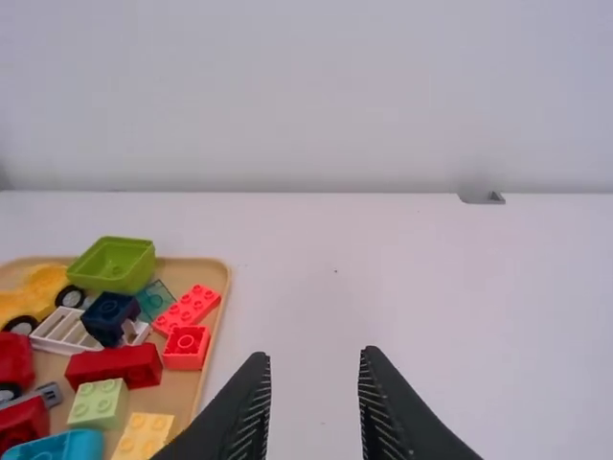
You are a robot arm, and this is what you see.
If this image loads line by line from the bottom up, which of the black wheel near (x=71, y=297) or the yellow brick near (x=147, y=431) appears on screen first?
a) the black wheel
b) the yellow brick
b
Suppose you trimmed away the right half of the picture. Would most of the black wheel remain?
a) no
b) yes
b
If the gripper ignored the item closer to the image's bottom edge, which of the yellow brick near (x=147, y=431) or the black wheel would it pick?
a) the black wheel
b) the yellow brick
a
